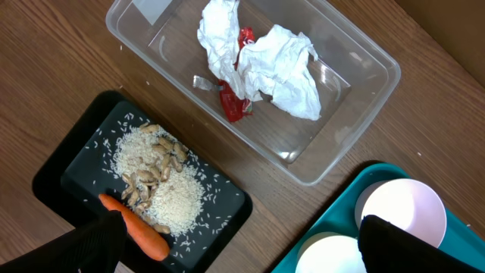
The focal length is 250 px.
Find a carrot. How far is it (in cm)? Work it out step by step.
Pixel: (152, 243)
Edge pixels: (102, 194), (165, 257)
Size in the image = √((165 - 102)² + (257 - 194)²) = 89 px
True size ≈ 13.2 cm
Distance = focal length × true size / size in the image = 250 × 13.2 / 89 = 37.1 cm
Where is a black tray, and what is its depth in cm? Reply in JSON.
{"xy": [66, 190], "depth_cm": 37.2}
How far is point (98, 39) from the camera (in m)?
0.38
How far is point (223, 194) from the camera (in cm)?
38.1
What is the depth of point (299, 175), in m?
0.39
